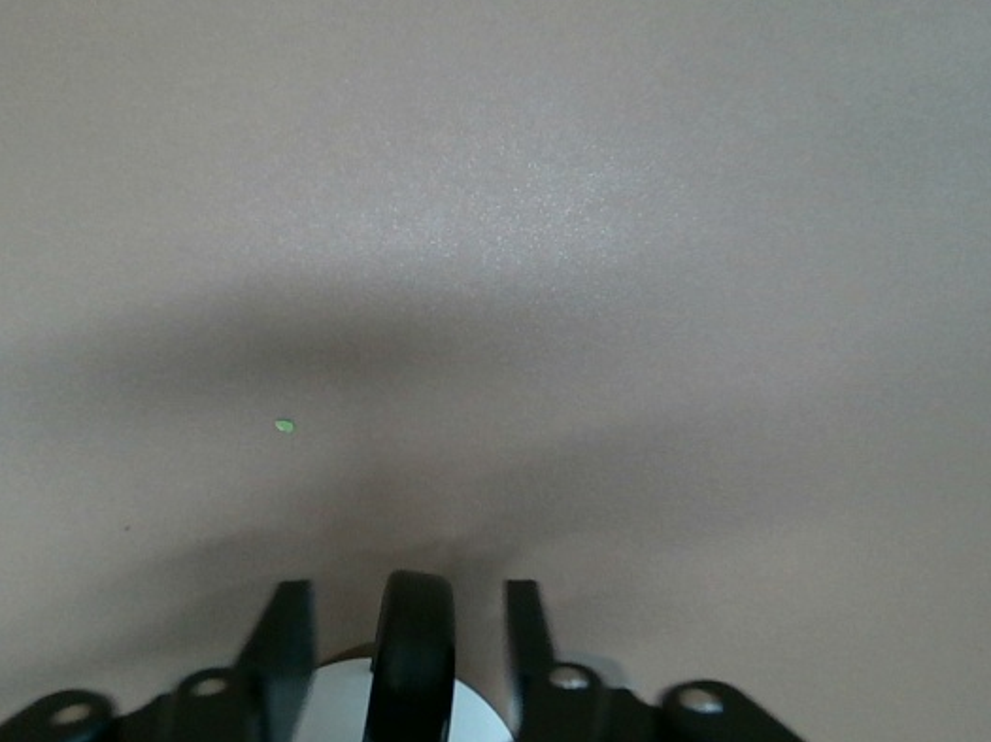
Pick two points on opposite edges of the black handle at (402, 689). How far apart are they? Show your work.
True size ≈ 1.7 cm
Endpoints: (372, 685), (452, 696)
Apparent size = sqrt((452 - 372)^2 + (696 - 685)^2) = 81 px
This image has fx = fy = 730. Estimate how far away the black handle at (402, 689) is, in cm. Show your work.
Depth = focal length * true size / apparent size = 730 * 1.7 / 81 = 15.3 cm
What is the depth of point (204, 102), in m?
0.198
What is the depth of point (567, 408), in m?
0.208
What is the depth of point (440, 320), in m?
0.205
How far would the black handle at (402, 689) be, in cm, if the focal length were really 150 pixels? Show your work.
Depth = focal length * true size / apparent size = 150 * 1.7 / 81 = 3.1 cm
